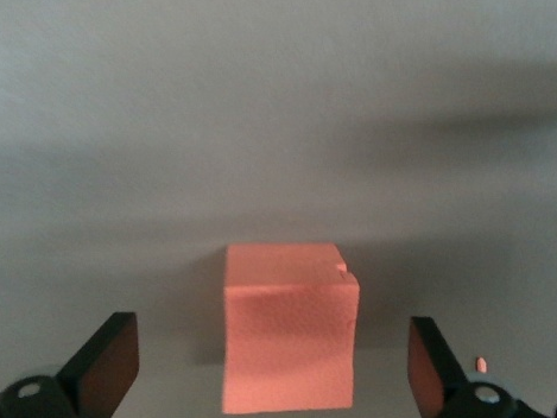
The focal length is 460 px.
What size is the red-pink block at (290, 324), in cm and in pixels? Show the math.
Actual size ≈ 7.9 cm
Edge pixels: (289, 410), (292, 245)
Apparent size = √((292 − 289)² + (410 − 245)²) = 165 px
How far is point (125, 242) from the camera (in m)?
0.244
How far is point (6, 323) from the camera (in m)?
0.242
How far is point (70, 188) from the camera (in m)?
0.237
